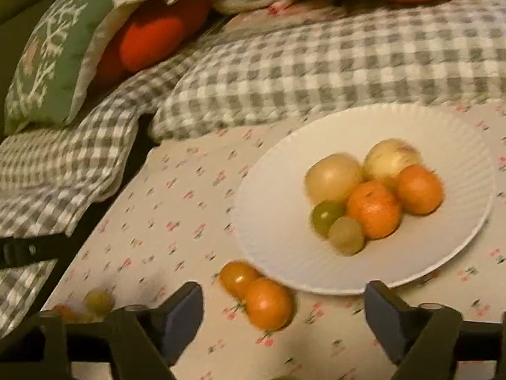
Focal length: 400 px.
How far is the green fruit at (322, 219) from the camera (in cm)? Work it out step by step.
True size ≈ 2.6 cm
Endpoints: (314, 230), (336, 202)
Size in pixels = sqrt((336 - 314)^2 + (230 - 202)^2) = 36 px
Distance from the camera = focal length * true size / size in pixels = 400 * 2.6 / 36 = 28.9 cm
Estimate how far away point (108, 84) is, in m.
0.64
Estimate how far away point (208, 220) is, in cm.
39.9
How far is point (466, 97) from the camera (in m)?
0.39
